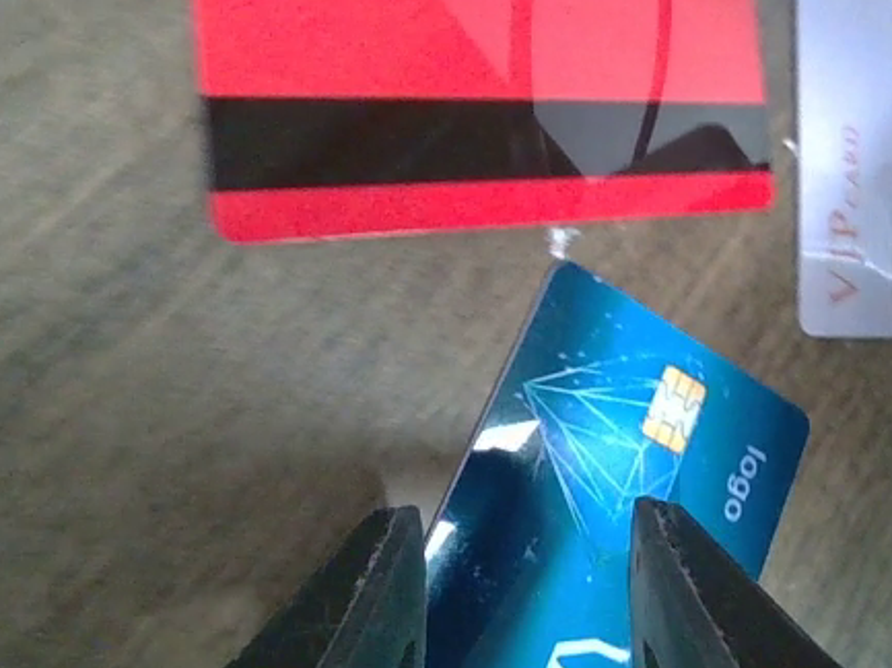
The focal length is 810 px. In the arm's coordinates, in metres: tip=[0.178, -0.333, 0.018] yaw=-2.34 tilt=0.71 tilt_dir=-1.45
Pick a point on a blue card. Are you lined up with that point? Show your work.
Blue card: at (612, 409)
Going straight down, the gripper lands at: (494, 538)
Offset right in the picture ≈ 0.019 m
Offset up in the picture ≈ 0.015 m
Picture right, in the arm's axes = (cos(yaw), sin(yaw)) = (cos(-2.34), sin(-2.34)) = (-0.696, -0.718)
Picture up, in the arm's axes = (-sin(yaw), cos(yaw)) = (0.718, -0.696)
Move = offset right × picture right + offset up × picture up = 0.019 × (-0.696, -0.718) + 0.015 × (0.718, -0.696) = (-0.002, -0.024) m
Goal = tip + move = (0.178, -0.333) + (-0.002, -0.024) = (0.176, -0.357) m
Length of the move = √((-0.002)² + (-0.024)²) = 0.024 m
Lined up (within 0.02 m)? 0.024 ≥ 0.02, so no
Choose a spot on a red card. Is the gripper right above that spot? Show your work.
Red card: at (462, 27)
Going straight down, the gripper lands at: (494, 538)
Offset right in the picture ≈ -0.005 m
Offset up in the picture ≈ 0.067 m
Picture right, in the arm's axes = (cos(yaw), sin(yaw)) = (cos(-2.34), sin(-2.34)) = (-0.696, -0.718)
Picture up, in the arm's axes = (-sin(yaw), cos(yaw)) = (0.718, -0.696)
Move = offset right × picture right + offset up × picture up = -0.005 × (-0.696, -0.718) + 0.067 × (0.718, -0.696) = (0.052, -0.043) m
Goal = tip + move = (0.178, -0.333) + (0.052, -0.043) = (0.230, -0.376) m
Length of the move = √(0.052² + (-0.043)²) = 0.067 m
Lined up (within 0.02 m)? 0.067 ≥ 0.02, so no
